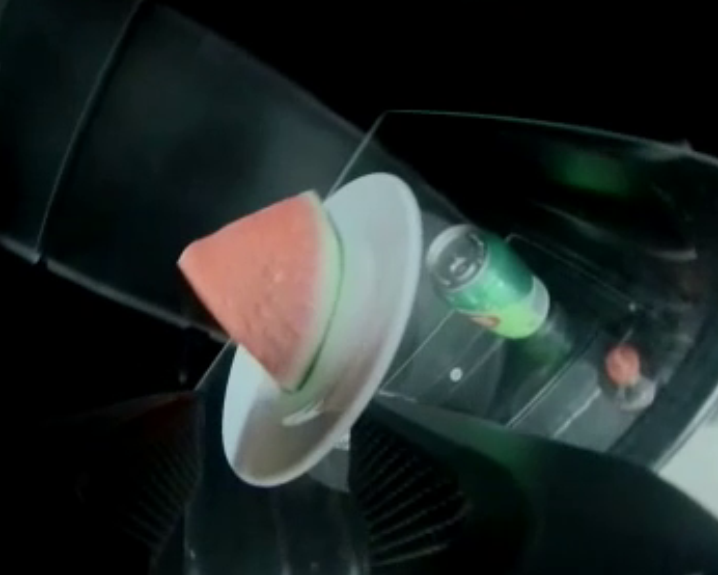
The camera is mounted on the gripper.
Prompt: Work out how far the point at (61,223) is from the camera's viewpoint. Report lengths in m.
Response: approx. 0.199 metres

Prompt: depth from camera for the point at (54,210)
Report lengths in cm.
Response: approx. 19.1 centimetres

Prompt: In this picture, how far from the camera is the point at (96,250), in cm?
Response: approx. 22.3 centimetres

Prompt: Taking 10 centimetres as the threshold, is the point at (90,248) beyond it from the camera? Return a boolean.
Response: true

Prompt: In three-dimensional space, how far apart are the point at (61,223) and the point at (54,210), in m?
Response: approx. 0.013 metres

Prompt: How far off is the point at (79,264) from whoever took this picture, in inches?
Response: approx. 8.8 inches

